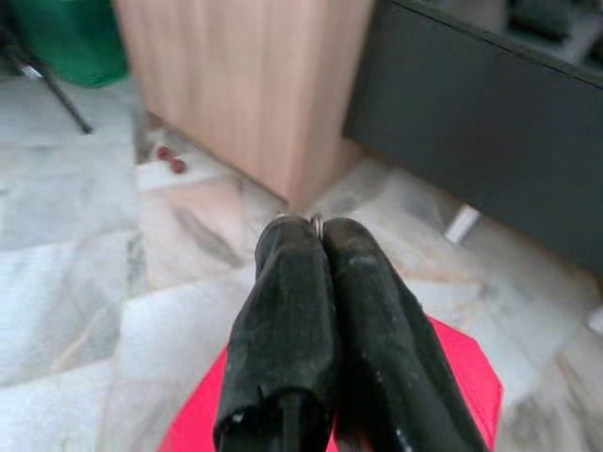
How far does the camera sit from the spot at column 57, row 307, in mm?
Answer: 814mm.
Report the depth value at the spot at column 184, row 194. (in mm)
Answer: 1027mm.
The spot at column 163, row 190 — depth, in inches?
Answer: 40.4in.
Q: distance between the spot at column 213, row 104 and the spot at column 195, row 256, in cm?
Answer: 36.7cm.
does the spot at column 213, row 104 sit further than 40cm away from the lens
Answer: Yep.
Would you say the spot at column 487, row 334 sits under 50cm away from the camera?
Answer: Nope.
